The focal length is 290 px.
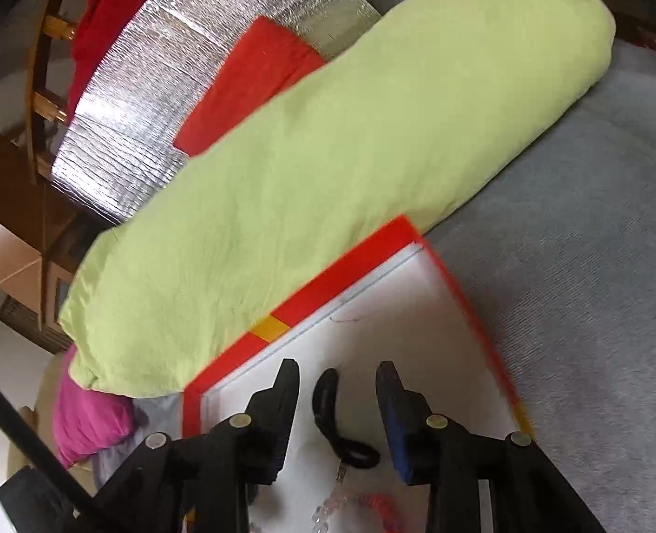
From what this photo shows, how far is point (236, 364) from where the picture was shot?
0.728 ft

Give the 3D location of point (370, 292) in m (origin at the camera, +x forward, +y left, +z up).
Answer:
(0.174, -0.026, -0.016)

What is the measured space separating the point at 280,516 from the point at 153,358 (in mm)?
227

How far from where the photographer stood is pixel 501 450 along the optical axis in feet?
0.197

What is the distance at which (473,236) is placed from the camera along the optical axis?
15.0 cm

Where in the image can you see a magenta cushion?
(89, 421)

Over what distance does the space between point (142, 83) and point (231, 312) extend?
2.397 ft

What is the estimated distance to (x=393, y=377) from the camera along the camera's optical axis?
10.1cm

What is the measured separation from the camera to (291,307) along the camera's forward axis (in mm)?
189

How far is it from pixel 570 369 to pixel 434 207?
112mm

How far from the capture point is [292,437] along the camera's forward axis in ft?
0.513

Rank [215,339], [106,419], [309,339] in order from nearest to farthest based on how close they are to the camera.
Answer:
[309,339] < [215,339] < [106,419]

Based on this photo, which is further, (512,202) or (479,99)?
(512,202)

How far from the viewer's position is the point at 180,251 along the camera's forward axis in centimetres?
21.3

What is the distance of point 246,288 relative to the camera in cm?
21.4

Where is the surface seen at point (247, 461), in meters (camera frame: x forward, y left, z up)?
(0.062, 0.022, -0.052)

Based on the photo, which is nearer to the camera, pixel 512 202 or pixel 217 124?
pixel 512 202

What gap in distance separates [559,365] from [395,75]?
0.171 metres
